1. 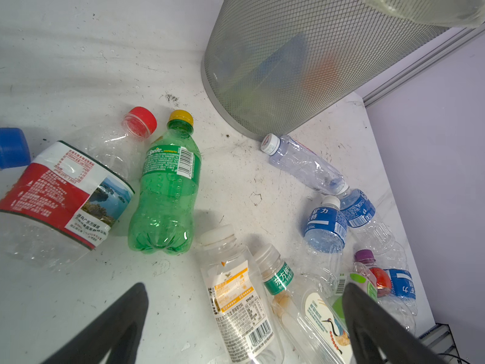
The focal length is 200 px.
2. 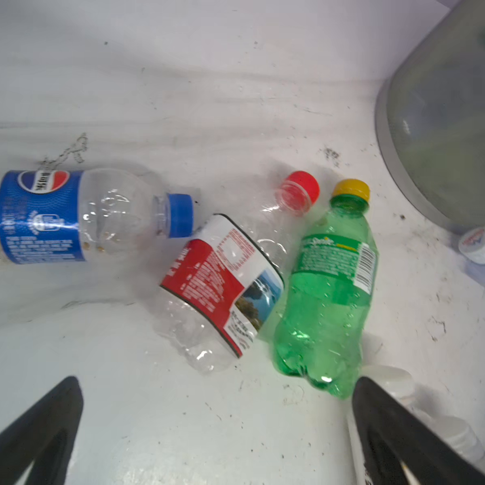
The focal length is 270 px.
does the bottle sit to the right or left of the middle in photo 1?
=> left
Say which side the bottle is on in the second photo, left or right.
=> right
